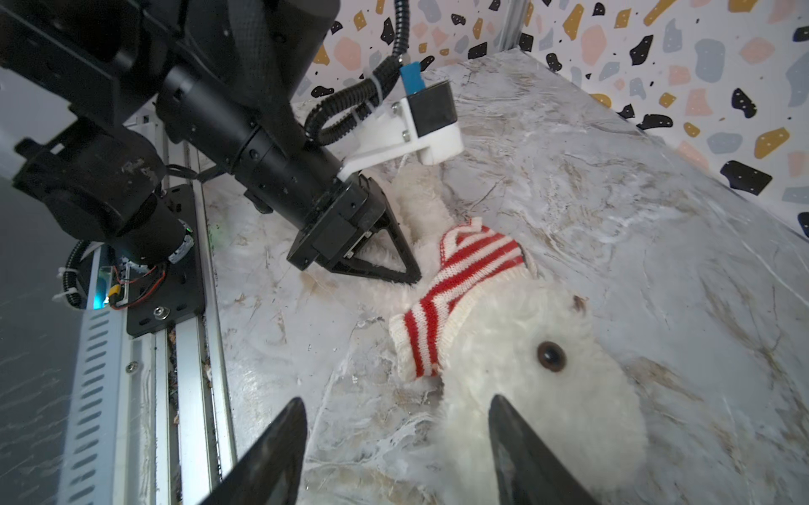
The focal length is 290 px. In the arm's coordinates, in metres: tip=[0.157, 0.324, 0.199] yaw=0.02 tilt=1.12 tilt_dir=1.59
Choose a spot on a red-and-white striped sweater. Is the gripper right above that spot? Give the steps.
Red-and-white striped sweater: pixel (464, 270)
Where the gripper would land: (395, 453)
Offset right in the picture ≈ 0.053 m
Offset up in the picture ≈ 0.103 m
Picture right, in the arm's axes = (cos(yaw), sin(yaw)) = (cos(0.02), sin(0.02)) = (1.000, 0.020)
Picture up, in the arm's axes = (-sin(yaw), cos(yaw)) = (-0.020, 1.000)
Move = offset right * picture right + offset up * picture up = 0.053 * (1.000, 0.020) + 0.103 * (-0.020, 1.000) = (0.051, 0.104) m
New position = tip + move = (0.157, 0.324) + (0.051, 0.104) = (0.208, 0.428) m
Distance to move = sqrt(0.051^2 + 0.104^2) = 0.116 m
Lined up (within 0.02 m)? 0.116 >= 0.02, so no
